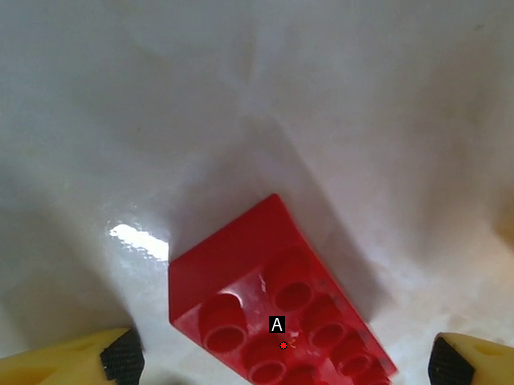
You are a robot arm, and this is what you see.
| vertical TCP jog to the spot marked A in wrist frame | 0.4 in up |
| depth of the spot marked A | 3.1 in |
